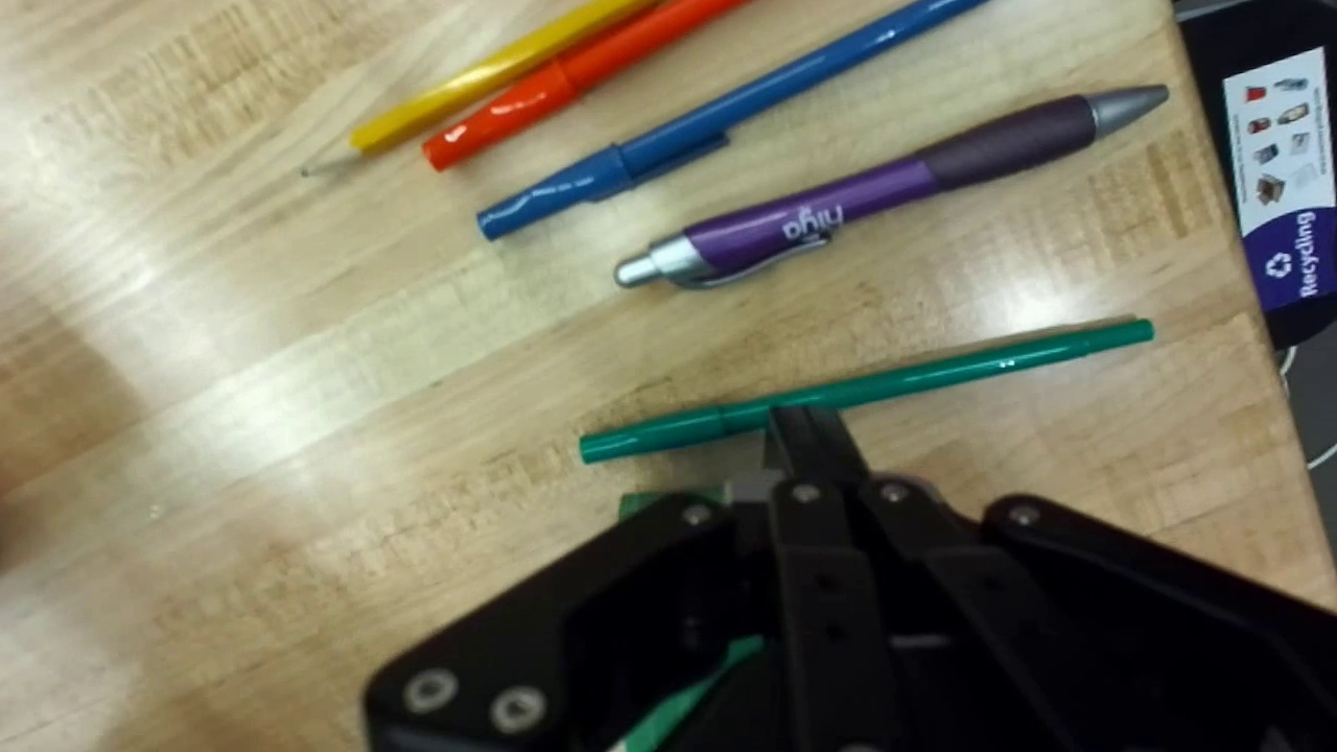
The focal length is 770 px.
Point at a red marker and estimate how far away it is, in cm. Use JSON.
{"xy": [586, 74], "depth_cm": 18.3}
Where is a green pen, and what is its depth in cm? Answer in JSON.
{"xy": [898, 381], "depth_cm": 20.4}
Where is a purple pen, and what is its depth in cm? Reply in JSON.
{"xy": [825, 215], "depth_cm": 18.7}
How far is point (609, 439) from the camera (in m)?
0.21
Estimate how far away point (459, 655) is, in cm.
8.8
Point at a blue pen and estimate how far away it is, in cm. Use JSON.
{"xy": [721, 117], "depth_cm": 18.5}
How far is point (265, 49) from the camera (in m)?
0.19
